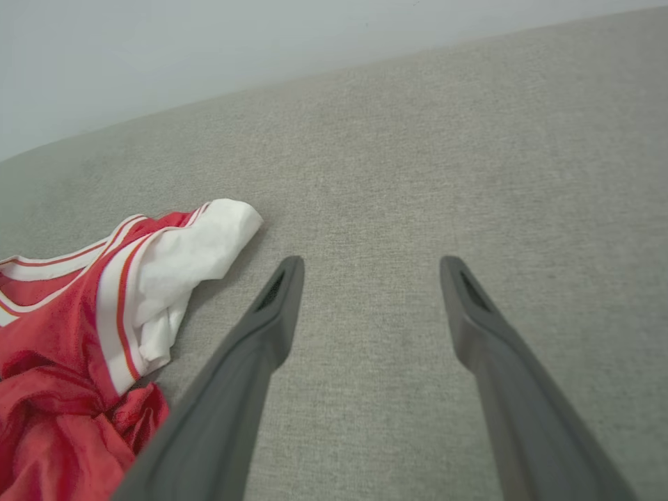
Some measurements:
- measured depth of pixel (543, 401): 6 cm
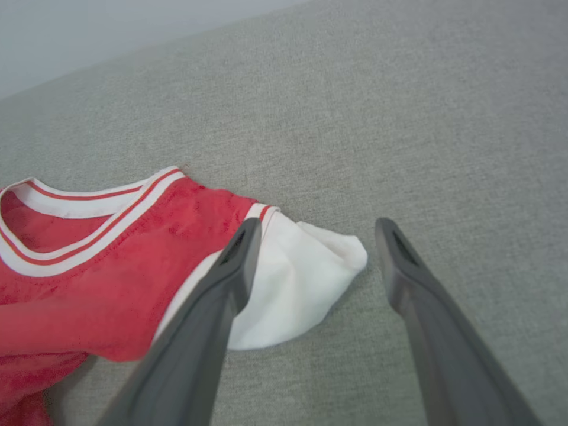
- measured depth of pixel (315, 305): 14 cm
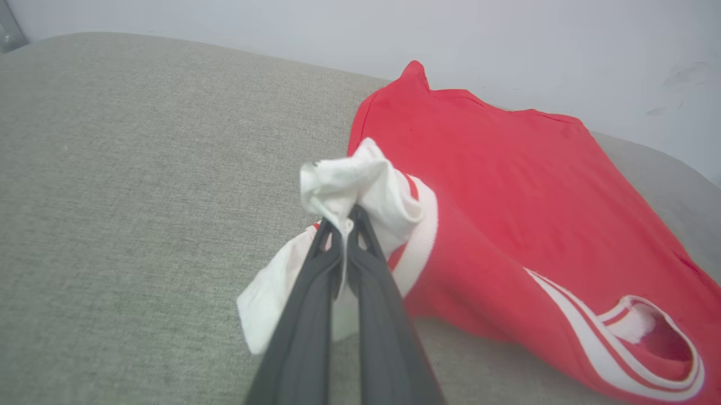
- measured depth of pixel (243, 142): 22 cm
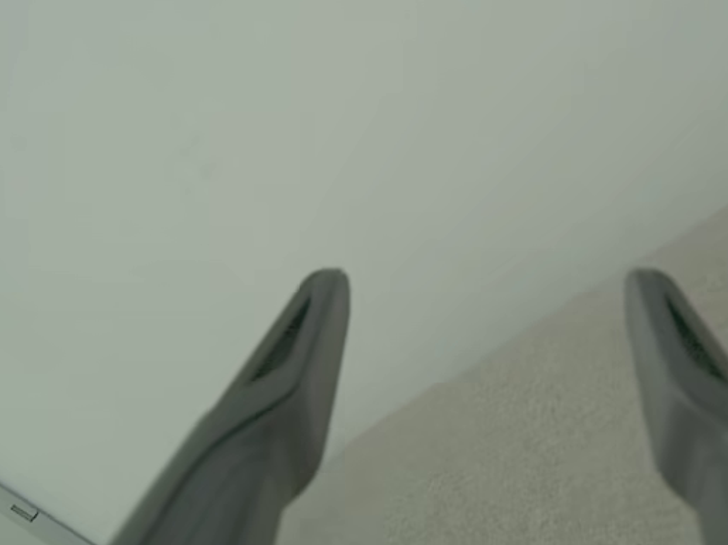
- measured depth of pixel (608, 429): 33 cm
